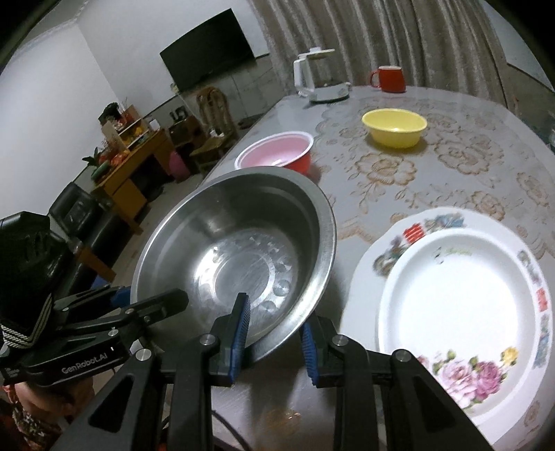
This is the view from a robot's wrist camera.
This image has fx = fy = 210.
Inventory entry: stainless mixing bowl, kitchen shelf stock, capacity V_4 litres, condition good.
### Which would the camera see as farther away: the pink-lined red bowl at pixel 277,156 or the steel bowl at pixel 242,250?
The pink-lined red bowl.

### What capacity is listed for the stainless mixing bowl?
V_4 litres

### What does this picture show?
A large shiny metal bowl is tilted beside a table holding several dishes, a mug and a kettle-like jug, with black and blue prongs in the foreground.

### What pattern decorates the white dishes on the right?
pink and purple flowers

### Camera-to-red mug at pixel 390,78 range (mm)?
440 millimetres.

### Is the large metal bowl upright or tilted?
The large metal bowl is tilted.

